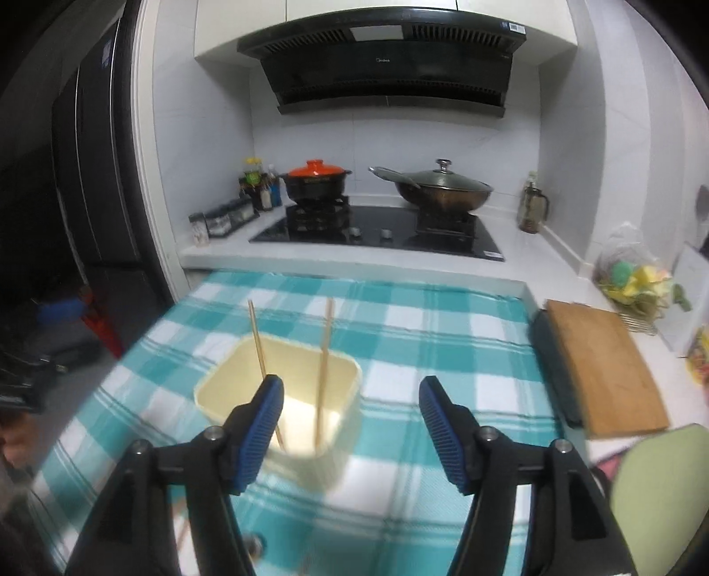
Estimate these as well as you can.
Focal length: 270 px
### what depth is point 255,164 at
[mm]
About 1046mm.

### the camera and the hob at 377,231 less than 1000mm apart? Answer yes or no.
Yes

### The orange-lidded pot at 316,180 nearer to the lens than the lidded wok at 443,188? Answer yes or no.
No

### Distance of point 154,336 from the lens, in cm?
Roughly 51.2cm from the viewpoint.

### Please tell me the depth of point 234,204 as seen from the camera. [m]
Estimated at 0.878m.

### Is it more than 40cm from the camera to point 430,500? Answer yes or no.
No

